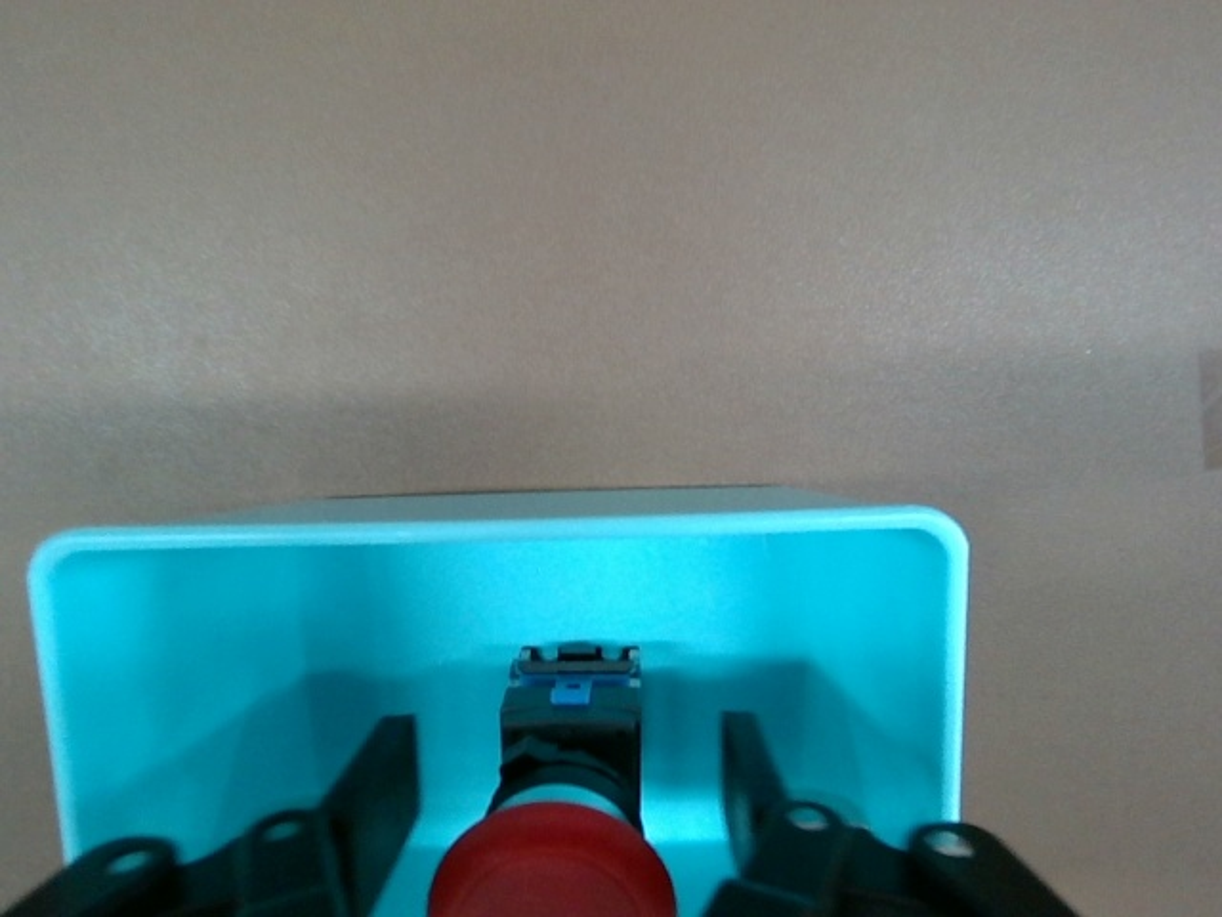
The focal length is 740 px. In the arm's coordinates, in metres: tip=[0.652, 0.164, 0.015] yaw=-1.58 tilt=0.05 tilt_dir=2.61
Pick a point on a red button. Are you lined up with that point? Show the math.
Red button: at (556, 870)
Going straight down, the gripper lands at: (578, 702)
Offset right in the picture ≈ 0.003 m
Offset up in the picture ≈ 0.012 m (measured parallel to the ground, though from here the point appears below the landing spot)
Picture right, in the arm's axes = (cos(yaw), sin(yaw)) = (cos(-1.58), sin(-1.58)) = (-0.009, -1.000)
Picture up, in the arm's axes = (-sin(yaw), cos(yaw)) = (1.000, -0.009)
Move = offset right × picture right + offset up × picture up = 0.003 × (-0.009, -1.000) + 0.012 × (1.000, -0.009) = (0.012, -0.003) m
Target = tip + move = (0.652, 0.164) + (0.012, -0.003) = (0.664, 0.161) m
Length of the move = √(0.012² + (-0.003)²) = 0.012 m
Lined up (within 0.02 m)? 0.012 < 0.02, so yes
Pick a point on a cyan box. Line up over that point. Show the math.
Cyan box: at (230, 631)
Going straight down, the gripper lands at: (578, 702)
Offset right in the picture ≈ -0.071 m
Offset up in the picture ≈ 0.030 m
Picture right, in the arm's axes = (cos(yaw), sin(yaw)) = (cos(-1.58), sin(-1.58)) = (-0.009, -1.000)
Picture up, in the arm's axes = (-sin(yaw), cos(yaw)) = (1.000, -0.009)
Move = offset right × picture right + offset up × picture up = -0.071 × (-0.009, -1.000) + 0.030 × (1.000, -0.009) = (0.031, 0.071) m
Target = tip + move = (0.652, 0.164) + (0.031, 0.071) = (0.683, 0.235) m
Length of the move = √(0.031² + 0.071²) = 0.077 m
Lined up before the move (within 0.02 m)? 0.077 ≥ 0.02, so no
